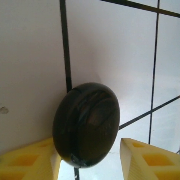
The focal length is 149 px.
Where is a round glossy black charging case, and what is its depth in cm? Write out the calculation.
Pixel: (86, 123)
Edge pixels: (72, 165), (99, 83)
Size in the image = sqrt((99 - 72)**2 + (165 - 83)**2) = 86 px
True size ~ 4.5 cm
Depth = focal length * true size / size in the image = 149 * 4.5 / 86 = 7.8 cm
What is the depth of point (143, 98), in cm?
14.7
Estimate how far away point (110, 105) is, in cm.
8.4
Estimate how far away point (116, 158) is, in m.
0.137
